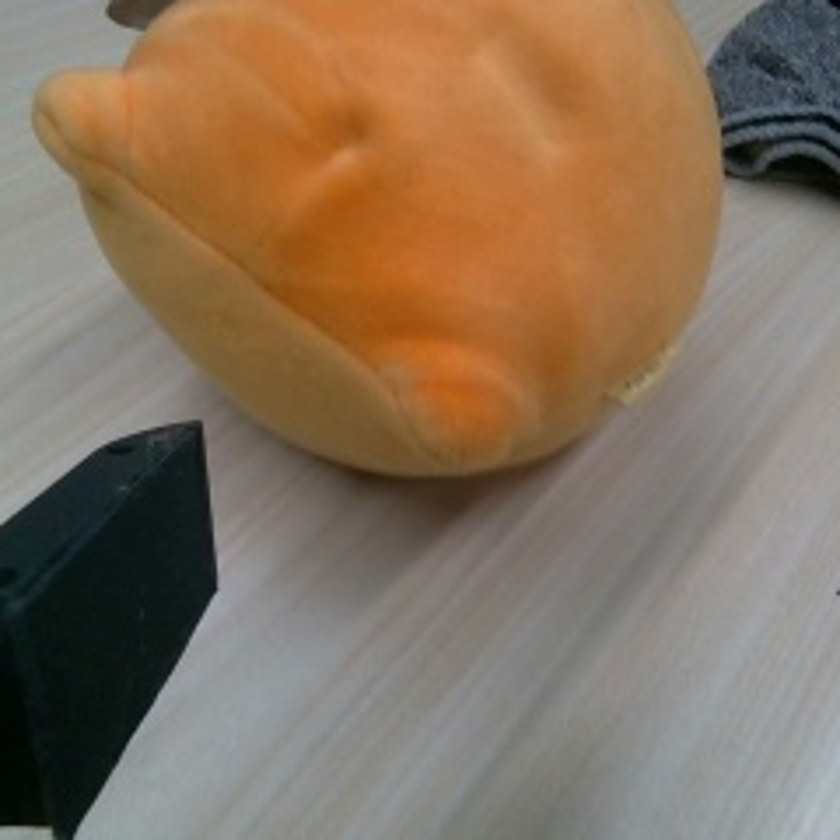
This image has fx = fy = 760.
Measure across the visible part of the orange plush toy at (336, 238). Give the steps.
Actual size ≈ 12.2 cm
Endpoints: (99, 238), (712, 238)
Size in pixels = 712 − 99 = 613 px
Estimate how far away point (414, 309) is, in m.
0.129
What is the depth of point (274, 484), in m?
0.192
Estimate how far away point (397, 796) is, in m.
0.149
